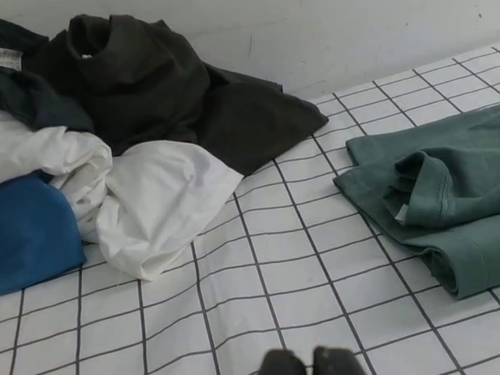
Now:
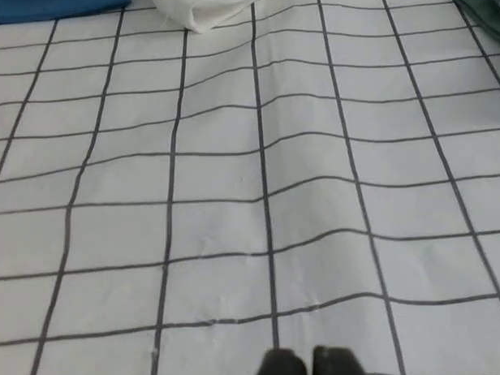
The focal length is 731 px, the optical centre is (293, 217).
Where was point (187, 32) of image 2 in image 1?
[140, 281]
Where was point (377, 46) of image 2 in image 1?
[303, 268]
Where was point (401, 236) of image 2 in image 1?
out of view
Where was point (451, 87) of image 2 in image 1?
[369, 299]
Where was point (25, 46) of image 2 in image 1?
[0, 322]
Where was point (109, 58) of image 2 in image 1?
[76, 321]
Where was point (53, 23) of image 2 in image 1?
[20, 294]
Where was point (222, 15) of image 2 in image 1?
[168, 260]
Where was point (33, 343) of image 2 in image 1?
out of view
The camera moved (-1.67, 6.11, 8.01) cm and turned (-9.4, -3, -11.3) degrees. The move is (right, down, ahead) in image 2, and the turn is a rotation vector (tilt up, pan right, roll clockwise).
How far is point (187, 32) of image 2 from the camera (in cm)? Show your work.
In image 1: (140, 281)
Lens distortion: small
Corrected for the turn = (140, 281) rotated by (9.4, 3, 11.3) degrees = (181, 134)
Disparity in y = 134 - 32 = 102 px
Pixels from centre = 134 - 217 = -83 px
Depth = (focal length * move down - pixels from centre * move ahead) / disparity = (731 * 6.11 - (-83) * 8.01) / 102 = (4466.41 - (-664.83)) / 102 = 5131.24 / 102 = 50.3 cm
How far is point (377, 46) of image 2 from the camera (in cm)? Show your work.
In image 1: (303, 268)
Lens distortion: small
Corrected for the turn = (303, 268) rotated by (9.4, 3, 11.3) degrees = (343, 153)
Disparity in y = 153 - 46 = 107 px
Pixels from centre = 153 - 217 = -64 px
Depth = (focal length * move down - pixels from centre * move ahead) / disparity = (731 * 6.11 - (-64) * 8.01) / 107 = (4466.41 - (-512.64)) / 107 = 4979.05 / 107 = 46.5 cm
